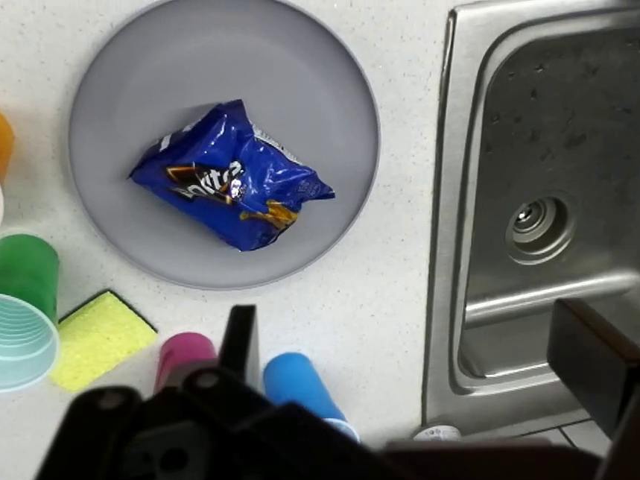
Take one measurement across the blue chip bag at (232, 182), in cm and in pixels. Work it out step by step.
True size ≈ 9.3 cm
Edges: (195, 221), (273, 140)
Size in the image = √((273 - 195)² + (221 - 140)²) = 112 px
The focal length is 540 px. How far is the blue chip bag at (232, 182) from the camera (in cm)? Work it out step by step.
Depth = focal length · true size / size in the image = 540 · 9.3 / 112 = 44.8 cm
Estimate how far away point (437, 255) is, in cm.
58.5
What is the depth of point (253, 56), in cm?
43.7
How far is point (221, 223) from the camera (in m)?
0.460
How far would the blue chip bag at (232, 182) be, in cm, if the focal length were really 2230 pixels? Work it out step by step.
Depth = focal length · true size / size in the image = 2230 · 9.3 / 112 = 185.2 cm
